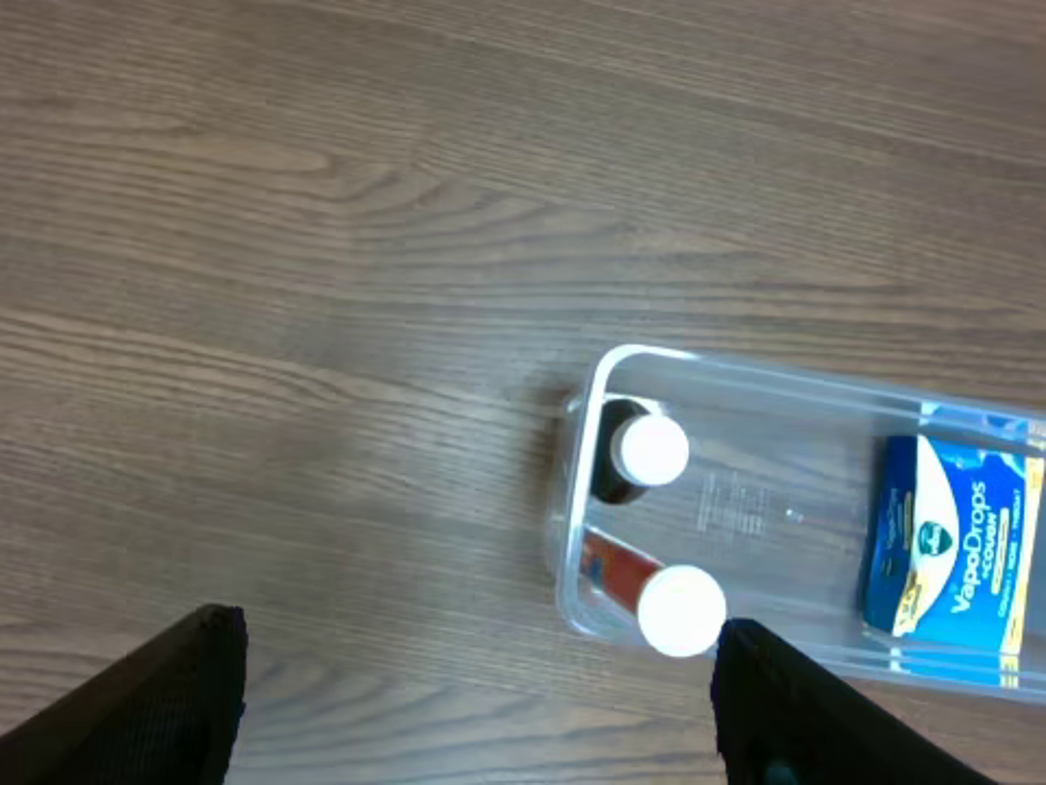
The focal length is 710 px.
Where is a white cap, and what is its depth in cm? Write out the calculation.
Position in the image: (680, 611)
Edge pixels: (660, 652), (701, 570)
Size in the image = √((701 − 660)² + (652 − 570)²) = 92 px
Actual size ≈ 3.5 cm
Distance = focal length × actual size ÷ size in the image = 710 × 3.5 ÷ 92 = 27.0 cm
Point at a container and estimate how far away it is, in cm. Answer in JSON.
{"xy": [759, 520], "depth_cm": 41.9}
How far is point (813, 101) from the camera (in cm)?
44.6
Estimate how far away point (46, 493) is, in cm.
37.7
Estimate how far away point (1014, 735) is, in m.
0.427
